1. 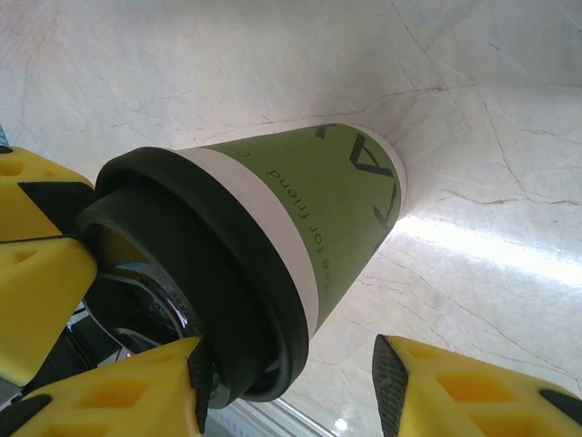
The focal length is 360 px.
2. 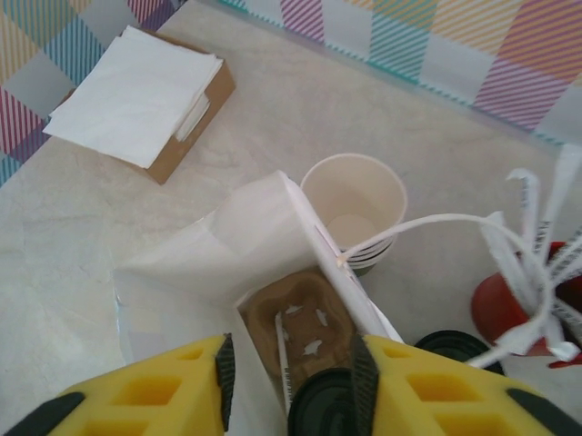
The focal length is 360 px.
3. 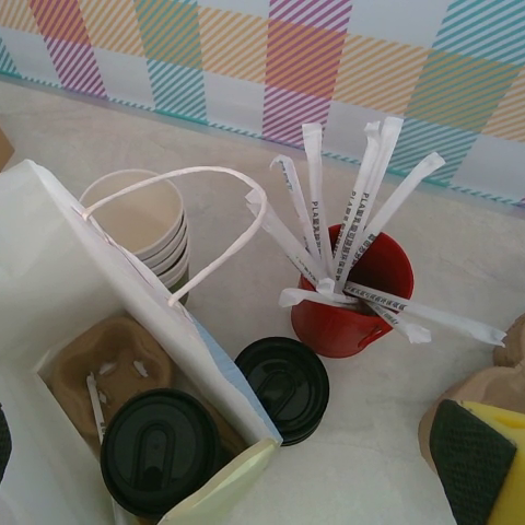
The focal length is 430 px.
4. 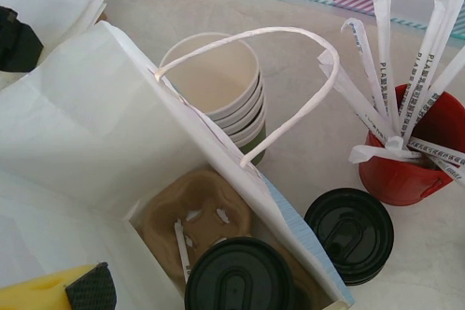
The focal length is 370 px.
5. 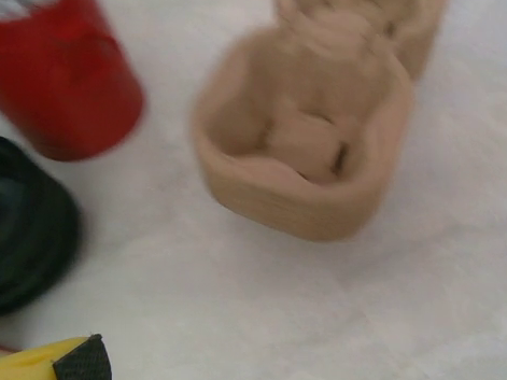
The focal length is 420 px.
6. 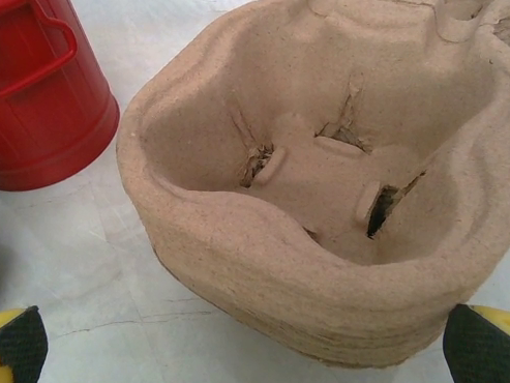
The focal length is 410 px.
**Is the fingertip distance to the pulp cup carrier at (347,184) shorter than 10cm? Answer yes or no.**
Yes.

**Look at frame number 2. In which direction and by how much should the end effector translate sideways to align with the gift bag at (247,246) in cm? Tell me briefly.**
Roughly 3.2cm to the left.

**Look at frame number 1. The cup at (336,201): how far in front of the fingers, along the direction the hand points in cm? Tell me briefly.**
About 3.8cm along the axis.

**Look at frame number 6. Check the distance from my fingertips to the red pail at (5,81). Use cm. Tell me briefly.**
Approximately 14.5cm.

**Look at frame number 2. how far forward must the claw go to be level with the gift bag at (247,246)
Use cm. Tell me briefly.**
Around 16.1cm forward.

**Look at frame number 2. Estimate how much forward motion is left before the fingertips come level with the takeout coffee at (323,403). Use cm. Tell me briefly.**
It's 12.4cm.

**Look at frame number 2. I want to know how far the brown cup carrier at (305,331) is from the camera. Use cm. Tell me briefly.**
That's 42.6cm.

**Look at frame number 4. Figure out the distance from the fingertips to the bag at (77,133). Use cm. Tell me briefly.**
It's 22.8cm.

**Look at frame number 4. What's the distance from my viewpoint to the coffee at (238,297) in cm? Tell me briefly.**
It's 28.2cm away.

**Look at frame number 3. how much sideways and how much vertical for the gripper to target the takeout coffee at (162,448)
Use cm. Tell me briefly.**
Translate 3.8cm to the left and 18.1cm down.

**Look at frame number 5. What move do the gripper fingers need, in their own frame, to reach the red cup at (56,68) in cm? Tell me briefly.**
14.0cm to the left, 3.5cm up and 16.8cm forward to get there.

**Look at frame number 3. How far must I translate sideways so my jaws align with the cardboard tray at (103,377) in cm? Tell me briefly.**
Estimate: 11.9cm to the left.

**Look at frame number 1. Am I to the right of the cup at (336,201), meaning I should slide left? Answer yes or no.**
No.

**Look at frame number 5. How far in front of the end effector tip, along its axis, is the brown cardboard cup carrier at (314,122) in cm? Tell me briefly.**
17.9cm.

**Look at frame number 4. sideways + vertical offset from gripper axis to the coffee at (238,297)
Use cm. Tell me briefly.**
Correction is 4.0cm to the left and 15.8cm down.

